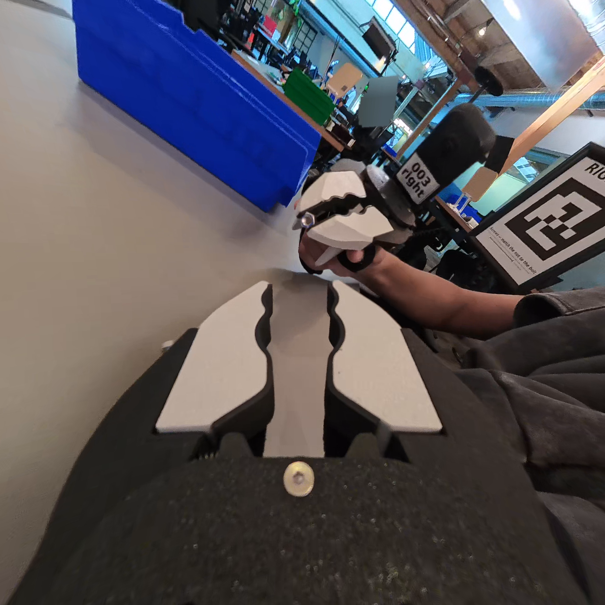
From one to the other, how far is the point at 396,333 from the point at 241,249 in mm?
227

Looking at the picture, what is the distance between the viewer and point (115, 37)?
0.880 feet

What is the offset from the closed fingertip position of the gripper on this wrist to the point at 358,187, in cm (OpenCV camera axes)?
(4.9, -8.9, 7.5)

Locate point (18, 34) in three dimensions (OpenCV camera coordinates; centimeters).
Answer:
(-32.3, -30.4, 28.8)

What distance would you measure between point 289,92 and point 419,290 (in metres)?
1.563

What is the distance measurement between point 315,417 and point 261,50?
20.746ft

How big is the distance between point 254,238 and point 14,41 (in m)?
0.327

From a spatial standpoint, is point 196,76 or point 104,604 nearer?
point 104,604

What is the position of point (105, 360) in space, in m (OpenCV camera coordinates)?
(-0.110, 0.032, 0.141)

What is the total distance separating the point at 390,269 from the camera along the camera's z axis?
360mm

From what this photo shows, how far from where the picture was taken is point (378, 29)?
76.27 inches

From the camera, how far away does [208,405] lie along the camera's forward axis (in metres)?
0.067

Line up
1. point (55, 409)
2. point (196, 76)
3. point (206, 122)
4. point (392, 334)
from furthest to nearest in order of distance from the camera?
point (206, 122) > point (196, 76) > point (55, 409) > point (392, 334)

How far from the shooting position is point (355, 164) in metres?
0.239

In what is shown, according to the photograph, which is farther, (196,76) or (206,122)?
(206,122)

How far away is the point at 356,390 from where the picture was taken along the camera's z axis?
2.78 inches

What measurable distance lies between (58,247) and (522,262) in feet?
2.757

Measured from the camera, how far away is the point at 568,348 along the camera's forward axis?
31.0cm

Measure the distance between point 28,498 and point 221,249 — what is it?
21.1cm

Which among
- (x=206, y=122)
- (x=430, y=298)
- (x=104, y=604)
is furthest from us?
(x=430, y=298)

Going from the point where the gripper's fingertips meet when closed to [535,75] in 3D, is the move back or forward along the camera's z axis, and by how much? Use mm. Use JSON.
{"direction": "forward", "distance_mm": 4026}

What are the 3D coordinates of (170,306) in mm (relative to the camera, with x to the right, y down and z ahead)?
(-97, 3, 186)

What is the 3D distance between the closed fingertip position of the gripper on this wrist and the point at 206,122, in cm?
28.7

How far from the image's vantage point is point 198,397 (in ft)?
0.224

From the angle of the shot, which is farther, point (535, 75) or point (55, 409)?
point (535, 75)

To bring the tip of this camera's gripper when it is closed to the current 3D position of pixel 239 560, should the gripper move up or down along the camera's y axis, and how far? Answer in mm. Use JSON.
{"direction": "down", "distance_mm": 50}

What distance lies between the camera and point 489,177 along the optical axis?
79.34 inches
